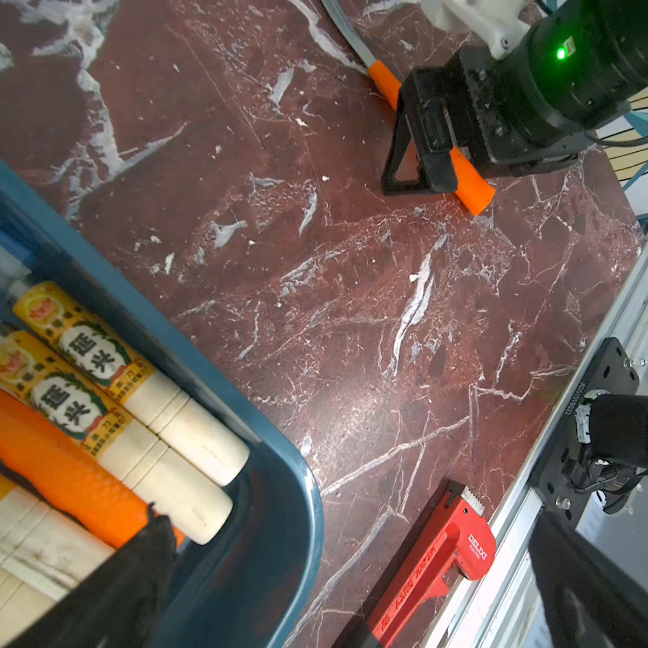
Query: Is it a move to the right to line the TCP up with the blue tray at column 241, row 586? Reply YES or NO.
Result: NO
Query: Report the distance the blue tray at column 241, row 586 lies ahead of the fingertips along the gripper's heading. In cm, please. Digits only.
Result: 4.5
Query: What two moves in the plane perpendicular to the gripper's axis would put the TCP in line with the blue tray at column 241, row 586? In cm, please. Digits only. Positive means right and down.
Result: [-5.6, 10.6]
